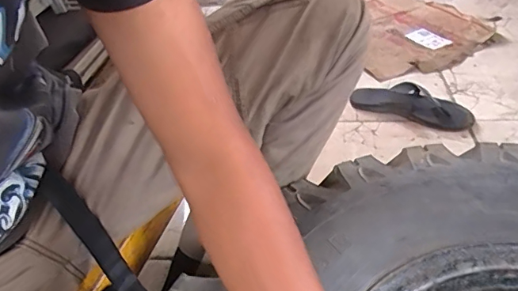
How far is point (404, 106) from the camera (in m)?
1.067
